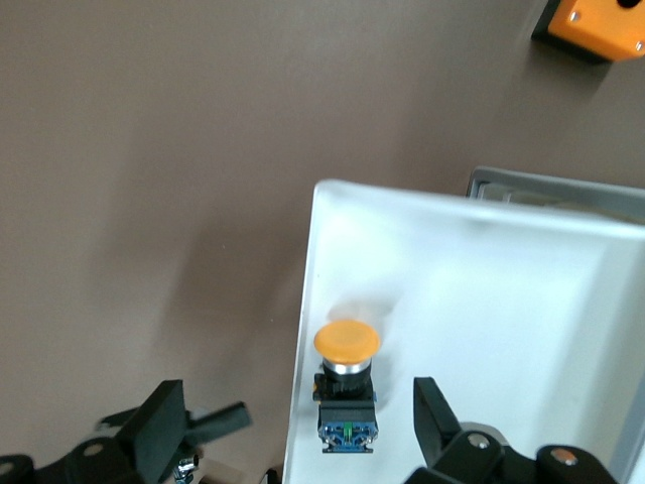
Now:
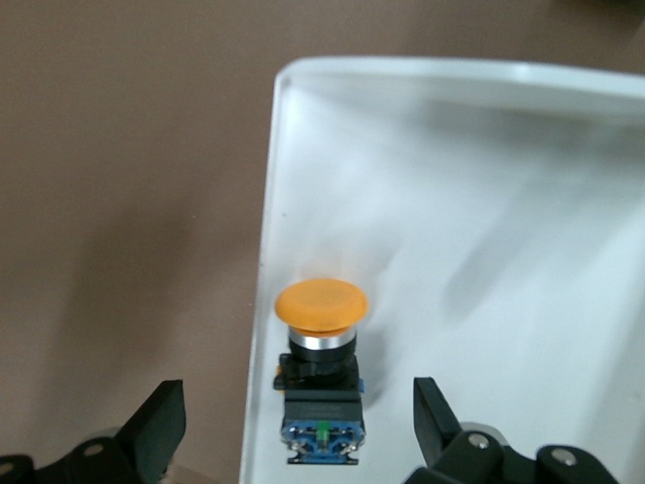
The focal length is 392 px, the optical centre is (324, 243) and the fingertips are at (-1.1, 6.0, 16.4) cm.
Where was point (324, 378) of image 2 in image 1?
[349, 392]
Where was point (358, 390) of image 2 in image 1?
[372, 400]
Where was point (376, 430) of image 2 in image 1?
[385, 427]
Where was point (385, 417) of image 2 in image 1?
[392, 418]
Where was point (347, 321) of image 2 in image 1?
[366, 354]
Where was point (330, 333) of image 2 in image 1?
[353, 362]
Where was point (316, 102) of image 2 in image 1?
[343, 200]
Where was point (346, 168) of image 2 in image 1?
[363, 242]
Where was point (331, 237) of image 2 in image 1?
[352, 290]
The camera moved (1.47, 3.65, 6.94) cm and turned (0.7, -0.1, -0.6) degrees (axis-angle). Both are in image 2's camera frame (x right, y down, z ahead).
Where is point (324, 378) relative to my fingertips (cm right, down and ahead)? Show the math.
Match in image 1: (349, 392)
Lens distortion: small
Corrected for the turn = (349, 392) rotated by (-0.7, 0.1, 0.6) degrees = (348, 398)
Parallax in x = 348 - 324 = 24 px
Pixels from centre = 348 - 324 = 24 px
Depth = (focal length · move right - pixels from centre · move ahead) / parallax = (392 · 1.47 - 24 · 6.94) / 24 = (576.24 - 166.56) / 24 = 409.68 / 24 = 17.1 cm
Right of the camera = (x - centre x) · depth / focal length = (324 - 324) · 17.1 / 392 = 0.0 cm
Down from the camera = (y - centre y) · depth / focal length = (378 - 243) · 17.1 / 392 = 5.9 cm
Offset = (right, down, depth) - fingertips = (0.0, 5.9, 17.1) - (-1.1, 6.0, 16.4) = (1.1, -0.1, 0.7) cm
If I closed now, would that point be between the fingertips? maybe
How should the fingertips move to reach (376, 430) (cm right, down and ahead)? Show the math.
Match in image 1: (385, 427)
Lens distortion: small
Corrected for the turn = (385, 427) rotated by (-0.7, 0.1, 0.6) degrees = (384, 434)
Parallax in x = 384 - 376 = 8 px, too small to triangulate
Estimated depth ≈ 21.5 cm
Right of the camera = (x - centre x) · depth / focal length = (376 - 324) · 21.5 / 392 = 2.9 cm
Down from the camera = (y - centre y) · depth / focal length = (430 - 243) · 21.5 / 392 = 10.3 cm
Offset = (right, down, depth) - fingertips = (2.9, 10.3, 21.5) - (-1.1, 6.0, 16.4) = (4.0, 4.3, 5.1) cm
If I closed now, would that point be between the fingertips? no
